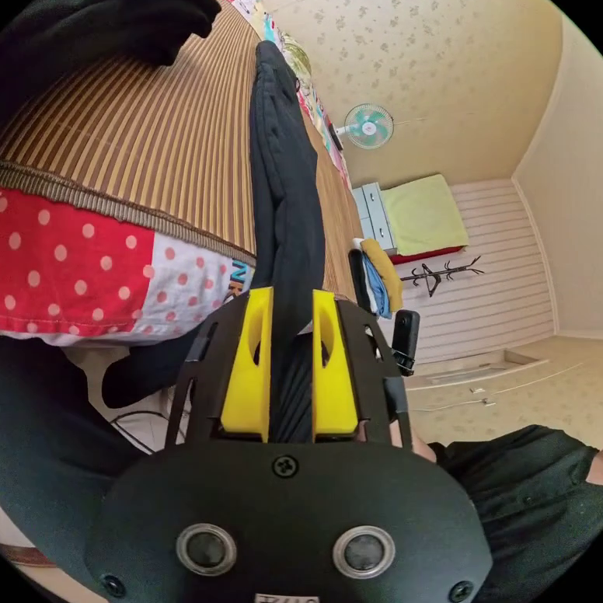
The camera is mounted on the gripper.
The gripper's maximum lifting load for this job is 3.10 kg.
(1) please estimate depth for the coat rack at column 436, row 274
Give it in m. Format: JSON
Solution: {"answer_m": 2.19}
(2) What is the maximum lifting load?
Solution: The maximum lifting load is 3.10 kg.
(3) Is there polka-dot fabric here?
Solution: Yes, red and white
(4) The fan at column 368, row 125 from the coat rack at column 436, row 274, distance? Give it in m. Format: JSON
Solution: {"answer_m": 1.71}
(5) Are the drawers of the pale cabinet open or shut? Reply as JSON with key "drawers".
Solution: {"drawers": "shut"}
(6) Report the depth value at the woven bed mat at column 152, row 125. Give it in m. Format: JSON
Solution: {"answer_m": 0.11}
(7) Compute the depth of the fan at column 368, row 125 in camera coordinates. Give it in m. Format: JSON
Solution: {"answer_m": 1.17}
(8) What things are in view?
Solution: Gripper, bed, striped mat, dark clothes, fan, drawers, coat rack
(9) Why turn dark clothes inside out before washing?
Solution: It helps reduce fading and wear on the outer side of the fabric.
